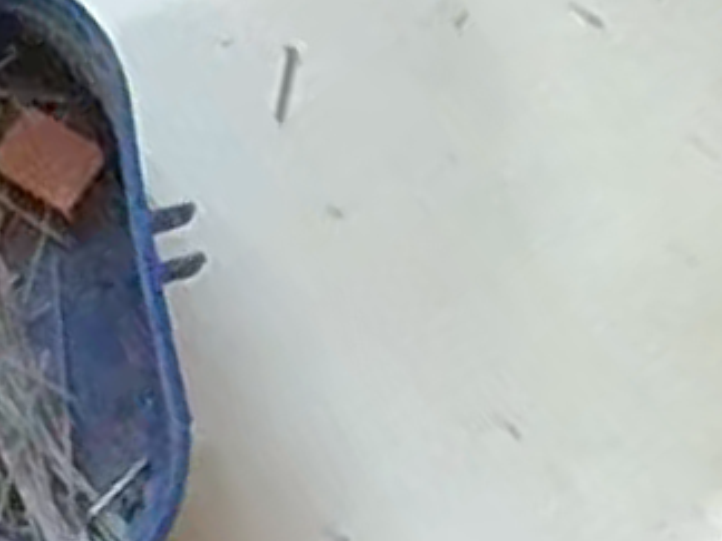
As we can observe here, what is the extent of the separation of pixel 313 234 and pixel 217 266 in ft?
0.09

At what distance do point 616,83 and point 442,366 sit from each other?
0.298 feet

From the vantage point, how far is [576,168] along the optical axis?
0.44 m

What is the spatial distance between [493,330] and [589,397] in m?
0.03

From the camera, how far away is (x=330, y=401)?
0.42 metres

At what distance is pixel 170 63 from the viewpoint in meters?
0.44

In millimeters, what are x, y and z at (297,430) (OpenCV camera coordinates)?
(-16, 41, 417)

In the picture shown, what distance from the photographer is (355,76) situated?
1.459 feet

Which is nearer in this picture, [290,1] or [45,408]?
[45,408]

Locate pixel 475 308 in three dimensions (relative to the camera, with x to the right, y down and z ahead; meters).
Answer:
(0.030, 0.010, 0.435)

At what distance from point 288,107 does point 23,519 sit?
0.13m

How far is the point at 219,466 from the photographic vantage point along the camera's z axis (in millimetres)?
408

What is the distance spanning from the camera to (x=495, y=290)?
43.6 cm

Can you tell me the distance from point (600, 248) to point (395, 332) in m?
0.06

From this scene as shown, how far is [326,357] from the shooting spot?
0.42 m

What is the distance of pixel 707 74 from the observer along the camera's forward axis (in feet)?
1.47

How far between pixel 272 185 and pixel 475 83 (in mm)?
63

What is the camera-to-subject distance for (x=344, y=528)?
41.2cm

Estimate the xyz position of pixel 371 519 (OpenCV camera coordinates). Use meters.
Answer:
(0.002, 0.062, 0.415)
